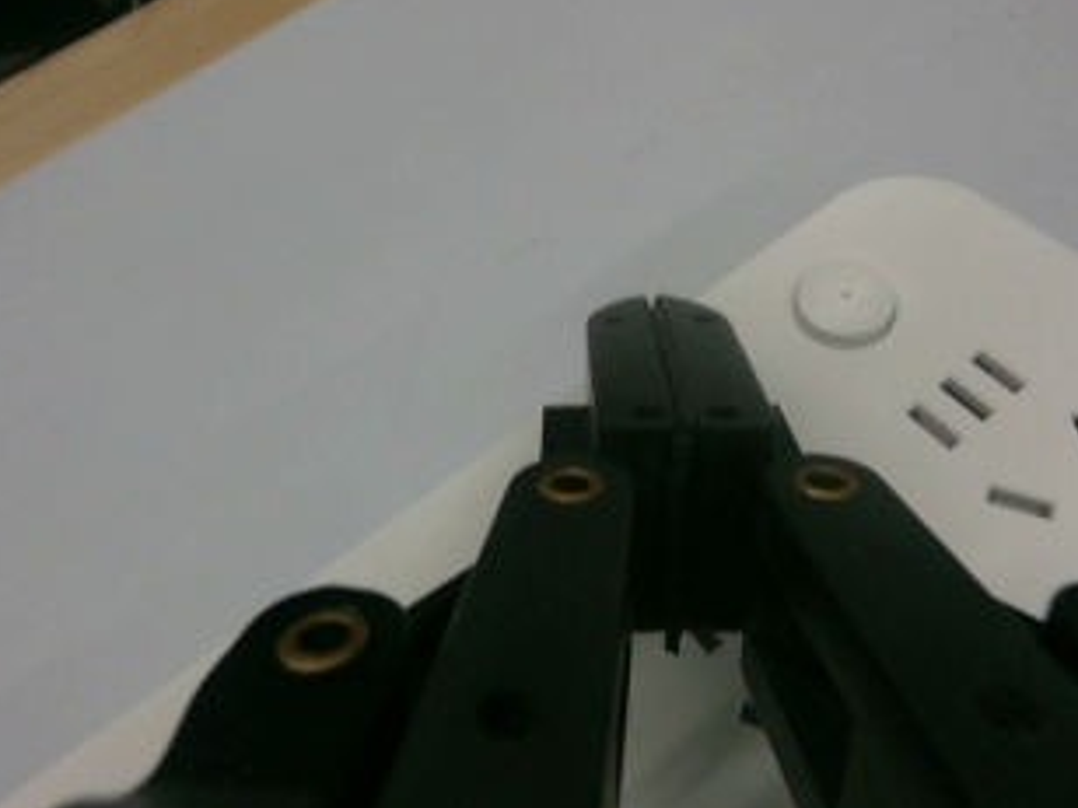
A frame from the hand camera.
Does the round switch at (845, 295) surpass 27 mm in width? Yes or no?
No.

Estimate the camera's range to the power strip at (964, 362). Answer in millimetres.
It's roughly 110 mm from the lens.

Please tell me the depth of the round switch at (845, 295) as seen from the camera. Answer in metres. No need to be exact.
Approximately 0.12 m.

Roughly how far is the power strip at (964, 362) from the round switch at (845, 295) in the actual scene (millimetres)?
It comes to 20 mm.

